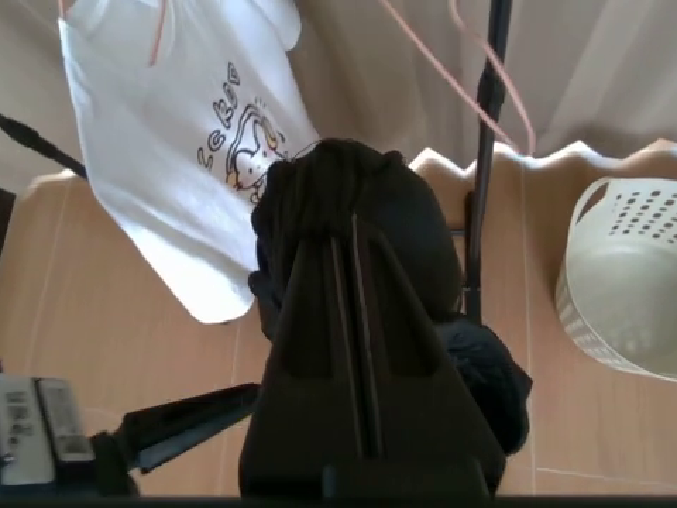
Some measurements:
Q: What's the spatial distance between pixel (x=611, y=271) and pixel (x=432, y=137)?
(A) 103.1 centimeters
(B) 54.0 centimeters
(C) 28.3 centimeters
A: B
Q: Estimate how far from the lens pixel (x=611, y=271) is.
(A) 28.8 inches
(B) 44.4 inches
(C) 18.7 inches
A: B
